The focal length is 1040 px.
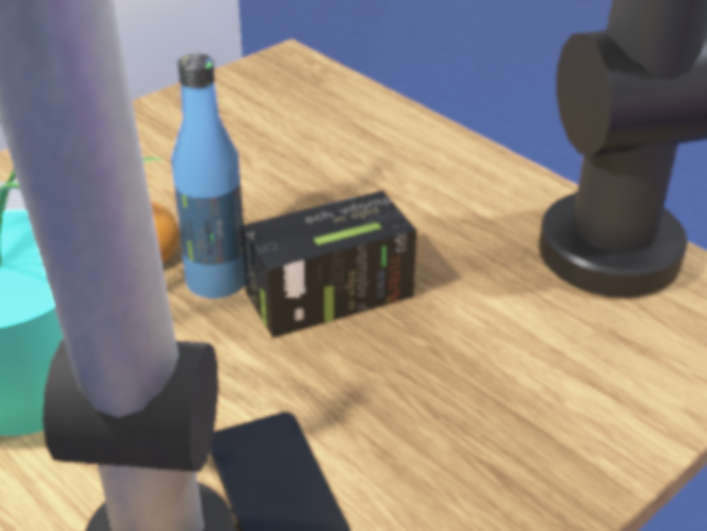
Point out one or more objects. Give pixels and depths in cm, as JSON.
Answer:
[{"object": "bottle", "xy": [206, 186], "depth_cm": 91.2}, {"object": "box", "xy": [329, 262], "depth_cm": 92.0}, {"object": "phone", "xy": [281, 500], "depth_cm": 78.8}]

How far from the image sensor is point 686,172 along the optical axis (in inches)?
97.09

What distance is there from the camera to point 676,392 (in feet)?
2.926

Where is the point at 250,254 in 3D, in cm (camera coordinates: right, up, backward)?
(-9.2, 1.0, -93.9)

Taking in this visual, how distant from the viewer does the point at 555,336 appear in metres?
0.949

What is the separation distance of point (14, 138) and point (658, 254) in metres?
0.678

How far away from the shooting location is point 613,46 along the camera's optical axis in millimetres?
878

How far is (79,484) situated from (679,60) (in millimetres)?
597

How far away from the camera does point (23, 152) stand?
48.7 centimetres

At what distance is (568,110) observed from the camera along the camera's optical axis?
950 millimetres

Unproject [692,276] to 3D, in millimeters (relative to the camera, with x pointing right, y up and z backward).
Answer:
(336, -11, -1019)

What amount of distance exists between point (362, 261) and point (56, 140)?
0.482m

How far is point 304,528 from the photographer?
76.8 cm

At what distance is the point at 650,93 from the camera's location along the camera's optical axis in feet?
2.866
